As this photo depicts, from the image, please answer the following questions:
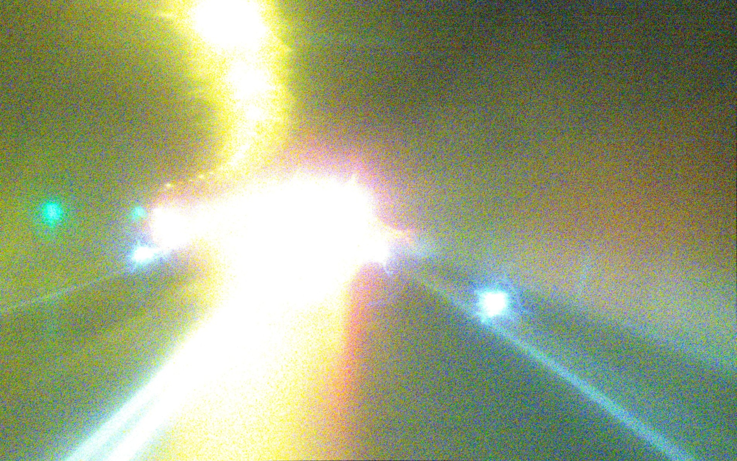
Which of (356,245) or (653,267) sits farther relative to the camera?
(356,245)

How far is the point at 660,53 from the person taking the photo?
1470 centimetres

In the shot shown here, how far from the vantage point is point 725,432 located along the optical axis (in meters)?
8.26

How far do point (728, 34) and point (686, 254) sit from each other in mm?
2668

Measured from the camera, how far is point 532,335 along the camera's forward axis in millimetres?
14834

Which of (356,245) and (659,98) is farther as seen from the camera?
(356,245)

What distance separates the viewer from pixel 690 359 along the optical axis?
1255cm

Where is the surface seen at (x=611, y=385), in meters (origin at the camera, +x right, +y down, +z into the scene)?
(2.07, 1.34, 11.10)

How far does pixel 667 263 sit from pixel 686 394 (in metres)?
5.30

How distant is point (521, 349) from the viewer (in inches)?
580

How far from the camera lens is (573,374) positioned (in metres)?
12.4

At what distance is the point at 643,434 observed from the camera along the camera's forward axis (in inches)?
356

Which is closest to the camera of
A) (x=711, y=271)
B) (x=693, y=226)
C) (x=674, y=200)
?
(x=711, y=271)

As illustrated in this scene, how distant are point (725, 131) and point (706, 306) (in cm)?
176

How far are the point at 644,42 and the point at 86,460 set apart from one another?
32.0 ft

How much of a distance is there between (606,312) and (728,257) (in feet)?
14.9

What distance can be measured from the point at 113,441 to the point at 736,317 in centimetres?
618

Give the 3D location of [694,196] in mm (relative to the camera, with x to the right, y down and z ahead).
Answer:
(3529, -317, 14109)

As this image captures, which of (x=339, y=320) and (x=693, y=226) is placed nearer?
(x=693, y=226)

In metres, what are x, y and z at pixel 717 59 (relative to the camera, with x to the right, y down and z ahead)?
(3.45, -1.62, 12.90)

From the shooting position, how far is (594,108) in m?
19.8

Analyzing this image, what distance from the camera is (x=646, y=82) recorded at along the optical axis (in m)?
15.5

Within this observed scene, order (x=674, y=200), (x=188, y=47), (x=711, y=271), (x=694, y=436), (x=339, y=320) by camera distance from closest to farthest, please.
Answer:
(x=694, y=436) < (x=711, y=271) < (x=674, y=200) < (x=188, y=47) < (x=339, y=320)
